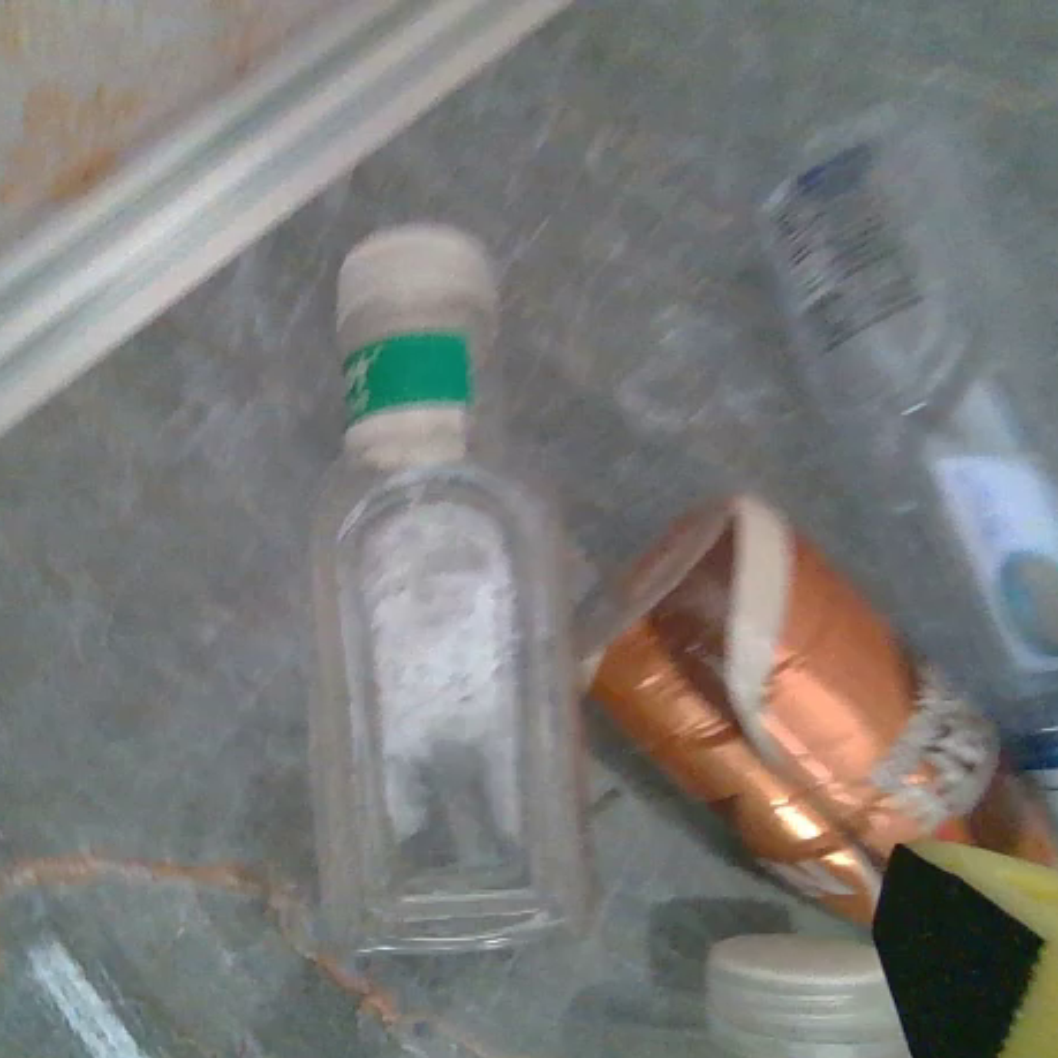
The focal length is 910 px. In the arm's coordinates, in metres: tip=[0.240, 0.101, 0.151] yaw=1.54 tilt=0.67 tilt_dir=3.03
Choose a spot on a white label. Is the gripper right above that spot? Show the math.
White label: at (1045, 588)
Where the gripper would land: (407, 823)
Error right in the image ≈ 0.144 m
Error up in the image ≈ 0.048 m
Image right, in the arm's axes = (cos(yaw), sin(yaw)) = (cos(1.54), sin(1.54)) = (0.031, 1.000)
Image up, in the arm's axes = (-sin(yaw), cos(yaw)) = (-1.000, 0.031)
Move = error right × image right + error up × image up = 0.144 × (0.031, 1.000) + 0.048 × (-1.000, 0.031) = (-0.044, 0.145) m
New position = tip + move = (0.240, 0.101) + (-0.044, 0.145) = (0.196, 0.246) m
Length of the move = √((-0.044)² + 0.145²) = 0.152 m
Lined up (within 0.02 m)? 0.152 ≥ 0.02, so no
